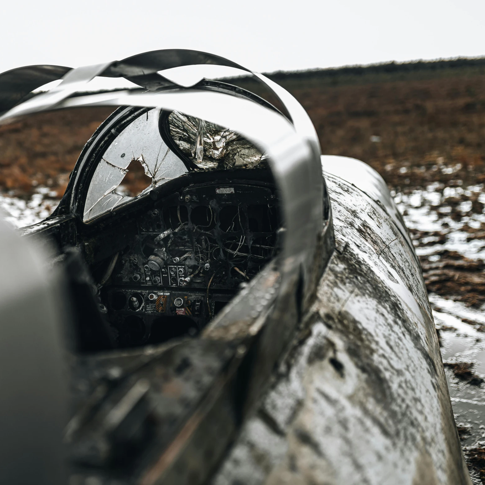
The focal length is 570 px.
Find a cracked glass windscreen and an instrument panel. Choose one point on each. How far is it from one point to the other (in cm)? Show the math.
Cracked glass windscreen: at (162, 159), depth: about 209.5 cm
Instrument panel: at (191, 260), depth: about 194.8 cm
Gap across the image: about 38.2 cm
Depth gap = 209.5 - 194.8 = 14.7 cm
Total distance = sqrt(gap across the image^2 + depth gap^2) = sqrt(38.2^2 + 14.7^2) = 40.9 cm
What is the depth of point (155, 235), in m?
1.97
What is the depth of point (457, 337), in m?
2.34
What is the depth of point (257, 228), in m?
1.93
